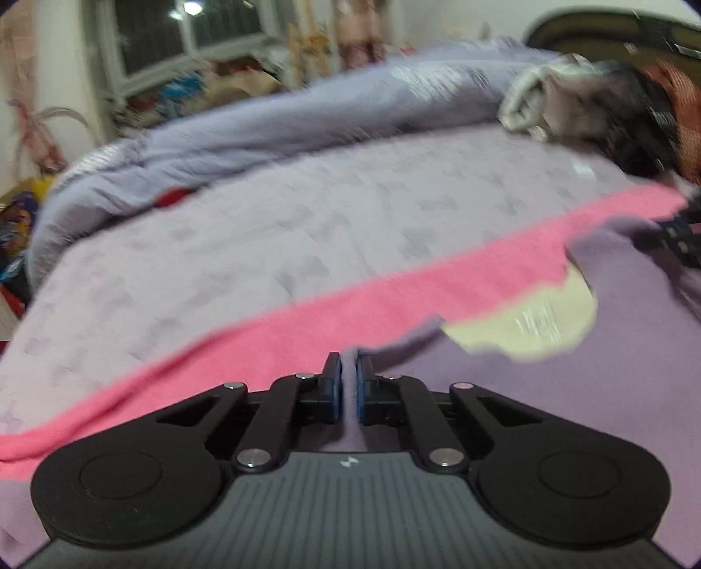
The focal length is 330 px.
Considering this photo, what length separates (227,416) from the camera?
0.079 meters

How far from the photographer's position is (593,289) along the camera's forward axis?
21.0 centimetres

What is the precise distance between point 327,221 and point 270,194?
0.164 meters

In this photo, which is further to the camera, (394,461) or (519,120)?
(519,120)

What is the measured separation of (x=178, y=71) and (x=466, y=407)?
291.9 centimetres

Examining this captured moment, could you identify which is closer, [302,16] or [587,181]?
[587,181]

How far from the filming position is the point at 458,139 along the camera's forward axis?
27.42 inches

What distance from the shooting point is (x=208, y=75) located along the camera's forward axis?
6.712 feet

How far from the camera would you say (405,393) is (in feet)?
0.307

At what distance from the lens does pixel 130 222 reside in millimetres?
533

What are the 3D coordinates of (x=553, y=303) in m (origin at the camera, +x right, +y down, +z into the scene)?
(0.146, 0.012, 0.207)

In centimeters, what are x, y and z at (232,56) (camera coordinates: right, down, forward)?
(-98.1, -187.1, 205.2)

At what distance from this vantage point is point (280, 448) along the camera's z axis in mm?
65

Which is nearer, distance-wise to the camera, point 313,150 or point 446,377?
point 446,377

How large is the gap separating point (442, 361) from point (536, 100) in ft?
2.371

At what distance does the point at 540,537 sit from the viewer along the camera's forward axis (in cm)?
3.5

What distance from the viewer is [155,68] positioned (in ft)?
6.028

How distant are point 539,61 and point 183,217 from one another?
1.149 metres

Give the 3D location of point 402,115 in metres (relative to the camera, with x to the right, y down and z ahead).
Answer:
(0.122, -0.421, 0.727)

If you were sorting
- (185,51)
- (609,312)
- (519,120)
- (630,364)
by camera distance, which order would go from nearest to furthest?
(630,364)
(609,312)
(519,120)
(185,51)

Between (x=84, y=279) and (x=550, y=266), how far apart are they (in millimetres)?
588

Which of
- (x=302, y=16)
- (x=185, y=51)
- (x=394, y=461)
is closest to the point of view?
(x=394, y=461)

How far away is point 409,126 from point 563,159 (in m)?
0.391
